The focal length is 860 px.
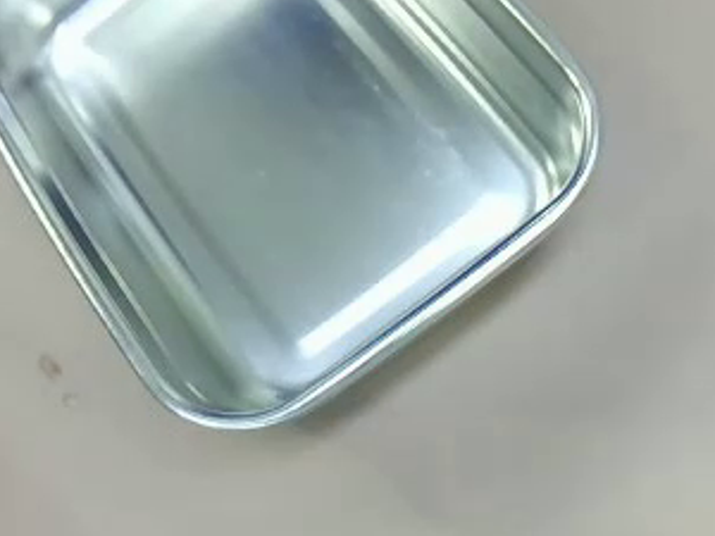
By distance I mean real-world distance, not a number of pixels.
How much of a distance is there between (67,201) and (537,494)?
0.506 feet

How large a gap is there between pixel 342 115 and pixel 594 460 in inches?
5.04

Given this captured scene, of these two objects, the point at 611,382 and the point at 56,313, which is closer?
the point at 611,382

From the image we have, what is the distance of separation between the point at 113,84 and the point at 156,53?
18mm

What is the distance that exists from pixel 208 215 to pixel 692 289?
0.15 m

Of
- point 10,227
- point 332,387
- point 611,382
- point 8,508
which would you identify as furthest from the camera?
point 10,227

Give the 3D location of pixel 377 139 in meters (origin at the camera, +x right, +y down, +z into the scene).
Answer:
(0.006, -0.039, 0.263)

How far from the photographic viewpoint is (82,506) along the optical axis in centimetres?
25.0

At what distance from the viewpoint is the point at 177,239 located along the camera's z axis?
265 mm

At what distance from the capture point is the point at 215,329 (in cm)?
25.4

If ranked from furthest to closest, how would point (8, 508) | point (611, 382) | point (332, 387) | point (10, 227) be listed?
point (10, 227), point (8, 508), point (611, 382), point (332, 387)

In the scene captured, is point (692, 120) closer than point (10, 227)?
Yes

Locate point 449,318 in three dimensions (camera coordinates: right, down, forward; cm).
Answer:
(2.6, 1.4, 24.6)

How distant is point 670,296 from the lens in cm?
23.6

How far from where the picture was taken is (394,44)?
0.27 m

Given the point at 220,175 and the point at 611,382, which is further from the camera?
the point at 220,175

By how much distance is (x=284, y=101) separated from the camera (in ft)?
0.89

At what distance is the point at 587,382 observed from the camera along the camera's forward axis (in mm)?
234

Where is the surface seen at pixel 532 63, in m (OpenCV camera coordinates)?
(0.044, -0.053, 0.215)

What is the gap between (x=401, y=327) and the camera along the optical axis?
19.7 cm

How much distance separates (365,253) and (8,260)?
0.12 meters

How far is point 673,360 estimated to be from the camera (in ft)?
0.76

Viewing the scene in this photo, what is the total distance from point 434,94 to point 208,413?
125 mm
